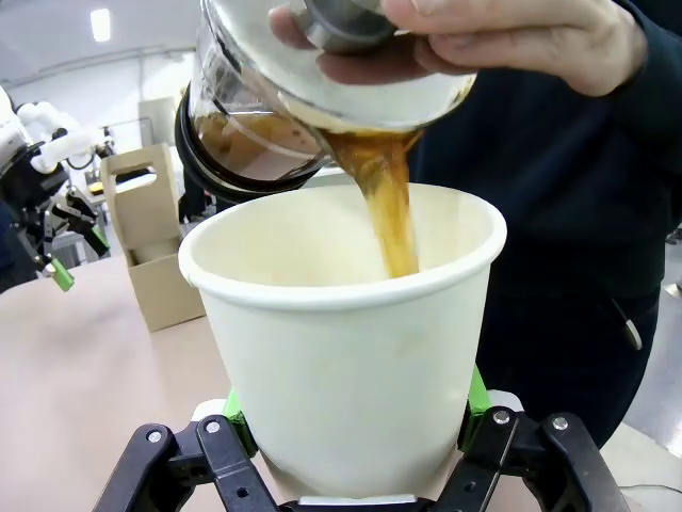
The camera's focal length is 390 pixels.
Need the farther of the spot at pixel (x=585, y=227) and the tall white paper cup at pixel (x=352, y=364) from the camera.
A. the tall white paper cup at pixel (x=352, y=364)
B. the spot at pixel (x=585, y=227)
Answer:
B
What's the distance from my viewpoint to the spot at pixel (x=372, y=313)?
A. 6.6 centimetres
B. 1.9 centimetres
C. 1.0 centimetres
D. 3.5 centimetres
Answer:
A
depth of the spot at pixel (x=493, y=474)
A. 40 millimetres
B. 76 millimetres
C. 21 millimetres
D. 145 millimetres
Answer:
B
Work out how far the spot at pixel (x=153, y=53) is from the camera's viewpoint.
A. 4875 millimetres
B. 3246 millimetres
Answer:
A
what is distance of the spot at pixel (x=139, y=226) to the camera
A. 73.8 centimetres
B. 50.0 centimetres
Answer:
B
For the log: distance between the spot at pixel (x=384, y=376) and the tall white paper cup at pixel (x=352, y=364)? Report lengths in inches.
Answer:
0.3 inches.
